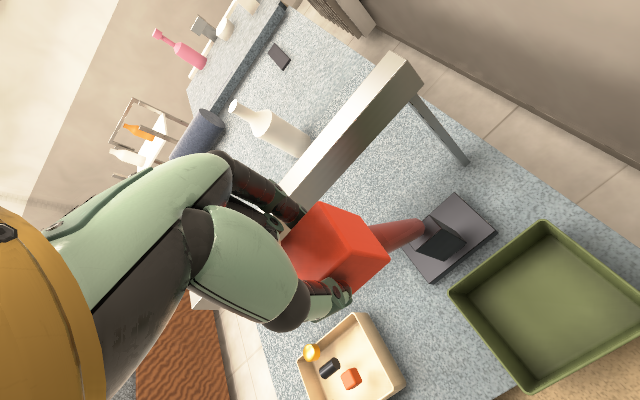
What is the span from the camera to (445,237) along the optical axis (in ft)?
1.380

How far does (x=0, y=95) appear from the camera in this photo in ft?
7.943

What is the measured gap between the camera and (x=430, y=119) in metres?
0.408

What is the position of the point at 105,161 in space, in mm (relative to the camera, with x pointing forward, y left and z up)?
(3120, 2302, 413)

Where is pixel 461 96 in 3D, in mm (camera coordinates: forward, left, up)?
(1479, -720, 526)

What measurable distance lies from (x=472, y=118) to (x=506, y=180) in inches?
42.54

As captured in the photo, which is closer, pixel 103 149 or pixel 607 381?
pixel 607 381

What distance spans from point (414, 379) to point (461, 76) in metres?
1.503

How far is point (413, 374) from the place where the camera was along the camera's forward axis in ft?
1.630

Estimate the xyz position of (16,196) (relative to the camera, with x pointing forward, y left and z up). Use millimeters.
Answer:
(2992, 3123, 36)

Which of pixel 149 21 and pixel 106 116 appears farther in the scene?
pixel 106 116

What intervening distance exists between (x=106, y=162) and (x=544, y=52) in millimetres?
3734

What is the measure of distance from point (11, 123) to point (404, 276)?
3.624m

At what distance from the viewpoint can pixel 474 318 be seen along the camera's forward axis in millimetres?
411

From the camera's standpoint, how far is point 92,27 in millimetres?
2374

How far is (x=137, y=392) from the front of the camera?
5.135 ft

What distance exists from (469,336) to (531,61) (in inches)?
36.22

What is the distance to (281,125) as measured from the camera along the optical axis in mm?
772

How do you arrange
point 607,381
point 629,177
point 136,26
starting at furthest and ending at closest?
point 136,26
point 629,177
point 607,381

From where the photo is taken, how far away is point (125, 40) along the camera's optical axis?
2.513 metres

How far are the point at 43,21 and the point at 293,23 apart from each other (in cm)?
241.2

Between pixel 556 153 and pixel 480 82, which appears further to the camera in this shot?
pixel 480 82

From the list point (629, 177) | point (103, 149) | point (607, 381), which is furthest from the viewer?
point (103, 149)
